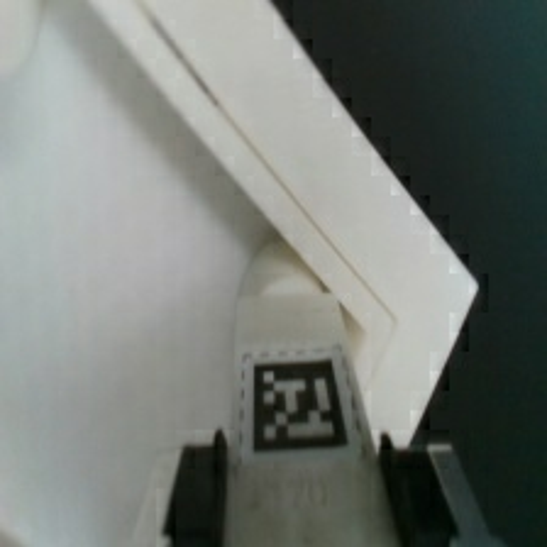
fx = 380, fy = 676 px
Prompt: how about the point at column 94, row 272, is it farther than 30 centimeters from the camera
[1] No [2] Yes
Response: 1

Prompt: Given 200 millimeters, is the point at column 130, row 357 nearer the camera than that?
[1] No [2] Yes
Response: 2

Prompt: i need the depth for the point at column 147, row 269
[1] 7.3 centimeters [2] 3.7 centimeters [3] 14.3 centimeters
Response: 3

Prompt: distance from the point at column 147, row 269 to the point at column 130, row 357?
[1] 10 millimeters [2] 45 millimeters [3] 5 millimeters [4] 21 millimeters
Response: 4

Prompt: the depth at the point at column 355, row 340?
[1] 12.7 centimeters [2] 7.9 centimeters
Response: 1

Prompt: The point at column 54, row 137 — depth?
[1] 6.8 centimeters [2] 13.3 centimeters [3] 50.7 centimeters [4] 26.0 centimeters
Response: 2

